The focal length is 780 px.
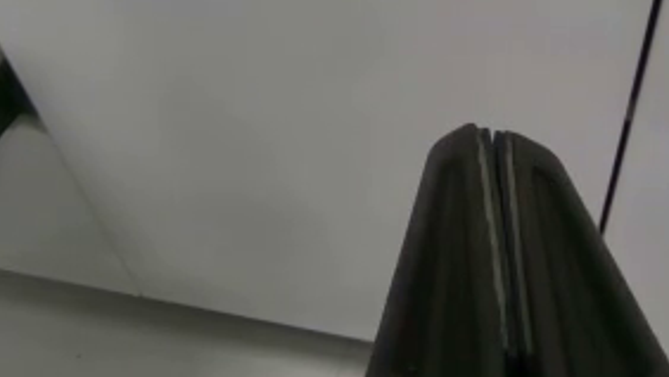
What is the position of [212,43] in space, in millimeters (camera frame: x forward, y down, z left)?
(484, -88, 72)

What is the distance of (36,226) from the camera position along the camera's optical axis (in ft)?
2.39

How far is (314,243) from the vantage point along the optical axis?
0.63 m

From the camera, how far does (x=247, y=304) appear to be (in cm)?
74.8

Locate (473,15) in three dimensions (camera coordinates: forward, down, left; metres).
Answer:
(0.418, -0.095, -0.076)

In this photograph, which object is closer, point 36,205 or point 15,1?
point 15,1

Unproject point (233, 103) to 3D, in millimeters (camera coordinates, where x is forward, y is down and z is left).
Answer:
(522, -56, 64)

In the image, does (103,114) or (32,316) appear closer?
(103,114)

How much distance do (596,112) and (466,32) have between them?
0.316ft

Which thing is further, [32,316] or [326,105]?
[32,316]

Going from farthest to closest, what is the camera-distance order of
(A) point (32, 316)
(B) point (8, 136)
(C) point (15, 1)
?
1. (A) point (32, 316)
2. (B) point (8, 136)
3. (C) point (15, 1)

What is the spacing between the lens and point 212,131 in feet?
1.81

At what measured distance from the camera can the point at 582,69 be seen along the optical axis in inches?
16.86

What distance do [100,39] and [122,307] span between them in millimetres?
438

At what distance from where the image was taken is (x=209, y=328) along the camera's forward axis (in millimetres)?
847

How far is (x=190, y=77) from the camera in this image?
513 millimetres

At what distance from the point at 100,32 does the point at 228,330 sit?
422 millimetres

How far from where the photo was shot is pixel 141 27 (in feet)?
1.60

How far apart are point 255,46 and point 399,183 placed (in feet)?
0.47

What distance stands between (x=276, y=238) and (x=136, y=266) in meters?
0.17

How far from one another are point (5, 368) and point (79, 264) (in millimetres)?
166

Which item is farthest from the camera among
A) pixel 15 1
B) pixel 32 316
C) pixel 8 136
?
pixel 32 316

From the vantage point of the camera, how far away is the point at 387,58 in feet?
1.50
